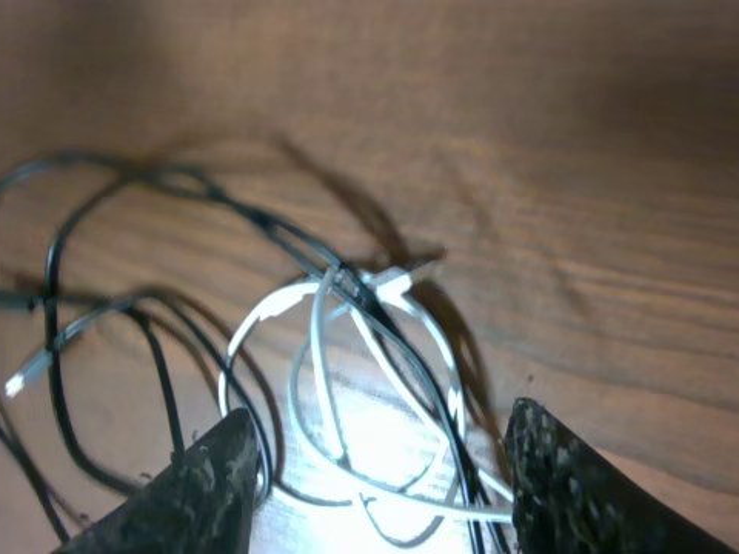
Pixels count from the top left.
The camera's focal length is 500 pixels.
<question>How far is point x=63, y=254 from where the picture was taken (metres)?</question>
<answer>0.261 metres</answer>
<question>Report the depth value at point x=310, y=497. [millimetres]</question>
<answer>227 millimetres</answer>
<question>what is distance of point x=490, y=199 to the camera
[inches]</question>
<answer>7.7 inches</answer>
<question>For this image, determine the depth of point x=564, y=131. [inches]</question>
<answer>7.3 inches</answer>
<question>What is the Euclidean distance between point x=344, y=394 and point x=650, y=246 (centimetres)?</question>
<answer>13.5 centimetres</answer>
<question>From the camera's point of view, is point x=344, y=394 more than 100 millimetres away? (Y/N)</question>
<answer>Y</answer>
